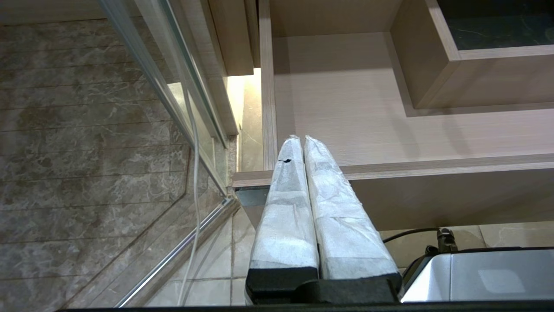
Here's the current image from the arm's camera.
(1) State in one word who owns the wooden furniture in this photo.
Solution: Unknown
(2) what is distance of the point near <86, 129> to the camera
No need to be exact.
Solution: 68 cm
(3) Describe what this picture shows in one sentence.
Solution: A gripper with two fingers wrapped in whitish tape points toward light wood-toned furniture, with a glass panel and brownish stone-look tiles to the left.
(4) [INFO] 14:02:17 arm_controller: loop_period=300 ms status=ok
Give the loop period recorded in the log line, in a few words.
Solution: 300 ms
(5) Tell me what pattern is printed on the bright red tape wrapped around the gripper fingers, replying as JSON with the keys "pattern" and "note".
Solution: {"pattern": null, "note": "The wrapping on the gripper fingers is whitish, not bright red, and shows no printed pattern."}
